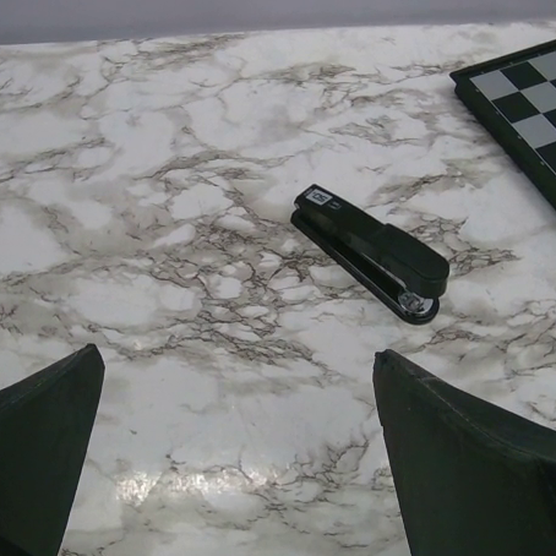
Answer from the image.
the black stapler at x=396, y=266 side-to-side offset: Right: 113 millimeters
